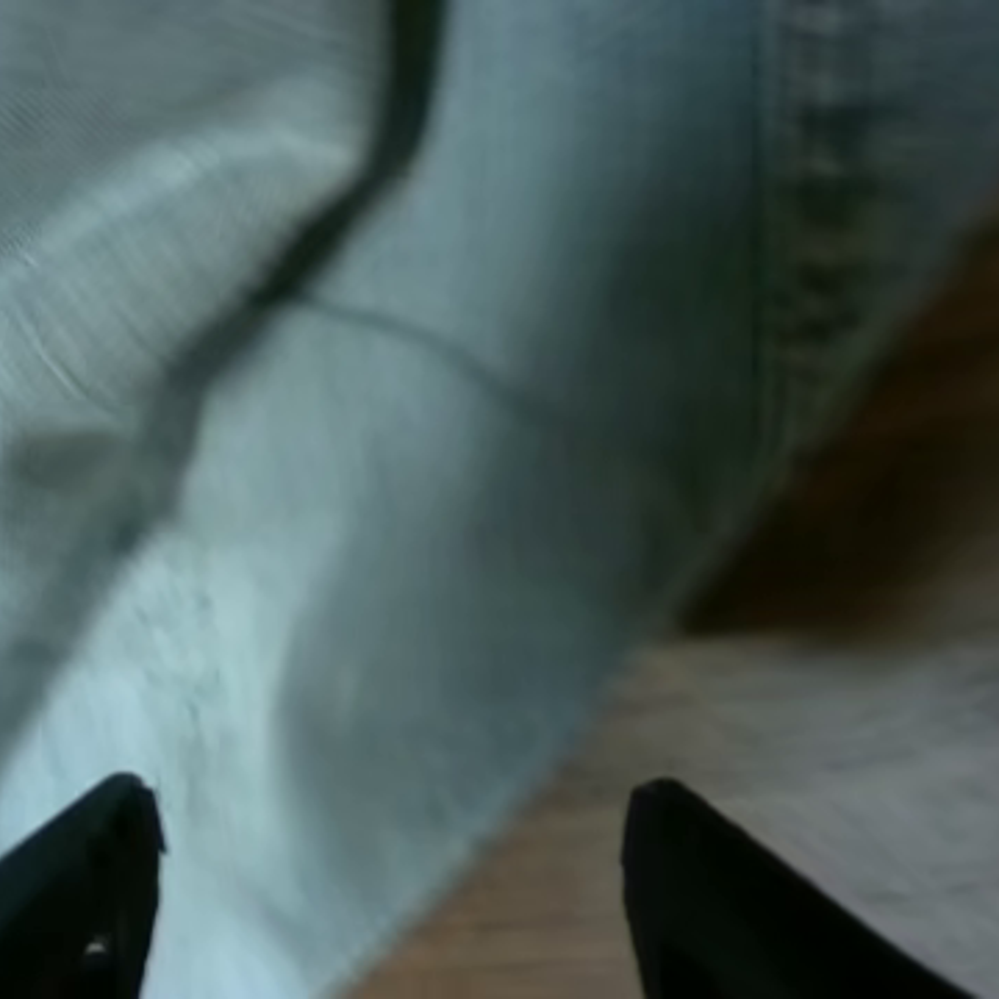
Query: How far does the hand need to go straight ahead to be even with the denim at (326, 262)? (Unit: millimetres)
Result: 47mm.
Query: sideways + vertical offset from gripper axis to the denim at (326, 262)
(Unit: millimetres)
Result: Left 8mm and up 50mm.
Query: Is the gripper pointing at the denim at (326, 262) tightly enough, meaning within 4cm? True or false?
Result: False.
